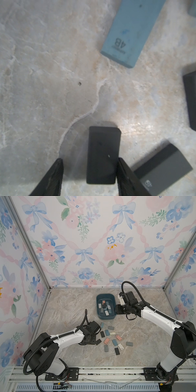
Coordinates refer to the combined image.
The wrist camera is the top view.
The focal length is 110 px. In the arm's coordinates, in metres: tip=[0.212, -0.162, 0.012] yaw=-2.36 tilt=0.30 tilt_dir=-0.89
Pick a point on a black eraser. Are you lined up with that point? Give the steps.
Black eraser: pixel (102, 156)
Spot straight below the gripper: (90, 161)
Gap right in the picture ~ 0.009 m
Gap up in the picture ~ 0.011 m
Picture right, in the arm's axes = (cos(yaw), sin(yaw)) = (cos(-2.36), sin(-2.36)) = (-0.710, -0.704)
Picture up, in the arm's axes = (-sin(yaw), cos(yaw)) = (0.704, -0.710)
Move = gap right * picture right + gap up * picture up = 0.009 * (-0.710, -0.704) + 0.011 * (0.704, -0.710) = (0.001, -0.014) m
New position = tip + move = (0.212, -0.162) + (0.001, -0.014) = (0.213, -0.176) m
Length of the move = sqrt(0.001**2 + (-0.014)**2) = 0.014 m
Lined up (within 0.02 m)? 0.014 < 0.02, so yes
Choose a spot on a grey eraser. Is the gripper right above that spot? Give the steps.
Grey eraser: pixel (163, 169)
Spot straight below the gripper: (90, 161)
Gap right in the picture ~ 0.059 m
Gap up in the picture ~ -0.003 m
Picture right, in the arm's axes = (cos(yaw), sin(yaw)) = (cos(-2.36), sin(-2.36)) = (-0.710, -0.704)
Picture up, in the arm's axes = (-sin(yaw), cos(yaw)) = (0.704, -0.710)
Move = gap right * picture right + gap up * picture up = 0.059 * (-0.710, -0.704) + (-0.003) * (0.704, -0.710) = (-0.044, -0.039) m
New position = tip + move = (0.212, -0.162) + (-0.044, -0.039) = (0.168, -0.201) m
Length of the move = sqrt((-0.044)**2 + (-0.039)**2) = 0.059 m
Lined up (within 0.02 m)? 0.059 >= 0.02, so no
